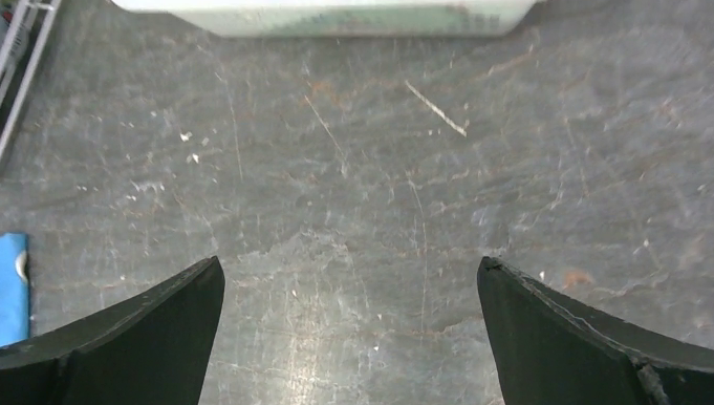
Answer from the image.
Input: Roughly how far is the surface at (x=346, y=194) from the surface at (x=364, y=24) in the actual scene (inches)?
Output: 5.4 inches
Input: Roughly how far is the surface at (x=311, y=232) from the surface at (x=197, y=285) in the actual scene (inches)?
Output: 9.9 inches
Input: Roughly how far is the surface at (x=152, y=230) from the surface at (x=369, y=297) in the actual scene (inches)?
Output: 8.3 inches
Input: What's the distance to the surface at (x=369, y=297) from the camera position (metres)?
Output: 0.351 metres
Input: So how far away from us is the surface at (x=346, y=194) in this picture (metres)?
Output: 0.374 metres
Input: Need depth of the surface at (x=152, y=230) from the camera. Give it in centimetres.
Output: 41.2 centimetres
